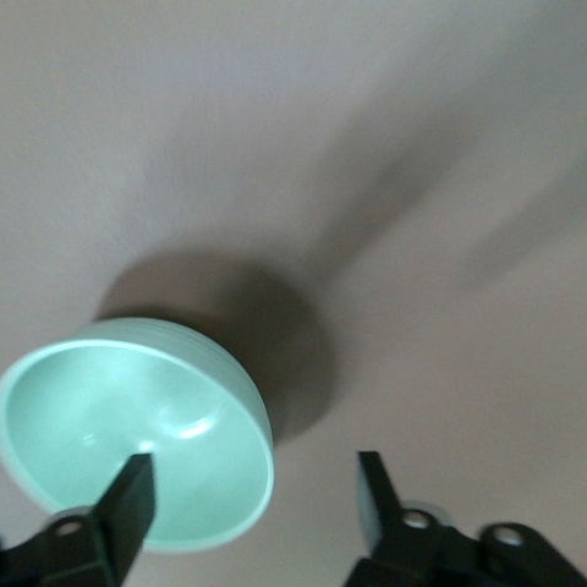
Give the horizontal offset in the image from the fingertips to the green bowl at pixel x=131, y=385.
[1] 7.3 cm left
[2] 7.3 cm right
1
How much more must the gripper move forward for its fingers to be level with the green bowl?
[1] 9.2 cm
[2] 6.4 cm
1
